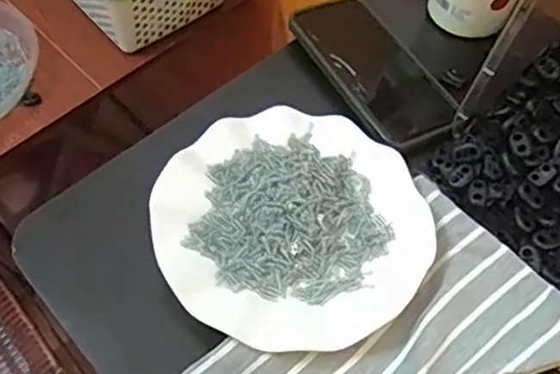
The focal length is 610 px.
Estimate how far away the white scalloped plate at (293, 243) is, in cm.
42.2
